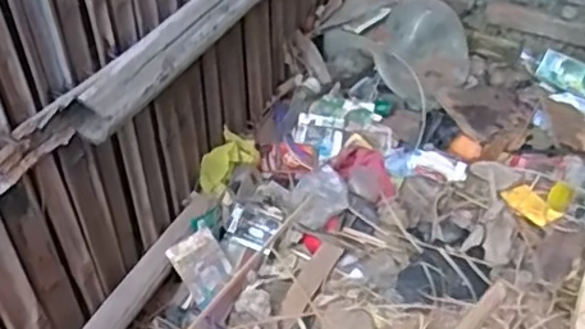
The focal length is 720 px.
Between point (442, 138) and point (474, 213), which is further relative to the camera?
point (442, 138)

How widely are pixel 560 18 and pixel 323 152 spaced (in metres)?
0.480

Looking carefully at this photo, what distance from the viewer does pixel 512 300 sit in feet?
3.141

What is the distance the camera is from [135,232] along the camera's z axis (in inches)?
38.09

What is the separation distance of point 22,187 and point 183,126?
30.6cm

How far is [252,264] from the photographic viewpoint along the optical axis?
1020 mm

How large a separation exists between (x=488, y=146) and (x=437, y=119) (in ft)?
0.297

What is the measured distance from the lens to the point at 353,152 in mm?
1147

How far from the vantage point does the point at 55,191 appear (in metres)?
0.799

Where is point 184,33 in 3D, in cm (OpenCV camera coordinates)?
(-12.8, -15.5, 85.9)

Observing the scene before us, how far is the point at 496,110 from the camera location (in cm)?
121.1

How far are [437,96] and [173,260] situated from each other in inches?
21.10

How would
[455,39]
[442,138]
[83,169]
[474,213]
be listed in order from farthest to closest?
[455,39] → [442,138] → [474,213] → [83,169]

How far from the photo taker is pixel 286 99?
1239 millimetres

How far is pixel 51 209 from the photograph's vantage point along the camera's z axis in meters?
0.800

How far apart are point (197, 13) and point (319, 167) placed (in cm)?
33.3

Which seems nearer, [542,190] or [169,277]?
[169,277]

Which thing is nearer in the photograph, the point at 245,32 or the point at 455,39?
the point at 245,32

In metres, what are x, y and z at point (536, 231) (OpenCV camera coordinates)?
(0.348, 0.096, 1.055)

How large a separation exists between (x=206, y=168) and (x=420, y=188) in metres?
0.331

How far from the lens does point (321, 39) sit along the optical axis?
1.276 meters

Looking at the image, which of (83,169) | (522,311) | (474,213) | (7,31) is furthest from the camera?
(474,213)

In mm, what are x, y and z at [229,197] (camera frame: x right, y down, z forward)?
(-93, 49, 1069)
